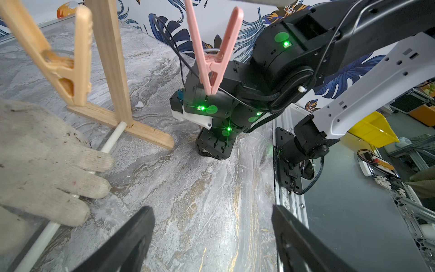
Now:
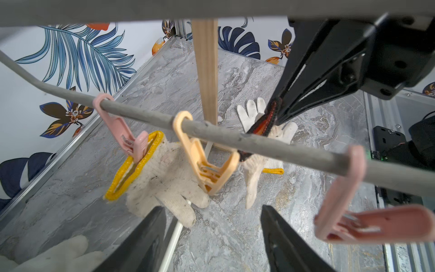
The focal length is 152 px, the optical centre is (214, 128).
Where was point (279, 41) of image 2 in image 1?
[211, 44]
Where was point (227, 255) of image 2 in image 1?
hidden
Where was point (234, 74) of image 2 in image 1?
[165, 63]
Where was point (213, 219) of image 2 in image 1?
[111, 217]
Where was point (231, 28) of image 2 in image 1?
[167, 19]
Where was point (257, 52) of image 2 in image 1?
[192, 51]
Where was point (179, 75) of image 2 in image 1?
[93, 49]
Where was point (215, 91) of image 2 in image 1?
[117, 47]
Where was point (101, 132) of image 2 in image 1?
out of view
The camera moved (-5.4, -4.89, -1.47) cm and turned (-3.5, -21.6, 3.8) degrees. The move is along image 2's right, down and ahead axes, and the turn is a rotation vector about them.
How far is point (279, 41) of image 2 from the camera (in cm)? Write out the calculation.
Same point in image 1: (211, 44)
Lens distortion: small, but non-square pixels can throw off triangulation
Depth by eye ≈ 56.8 cm
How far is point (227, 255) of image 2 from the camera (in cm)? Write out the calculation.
Same point in image 1: hidden, so can't triangulate
Depth by eye ≈ 28.7 cm
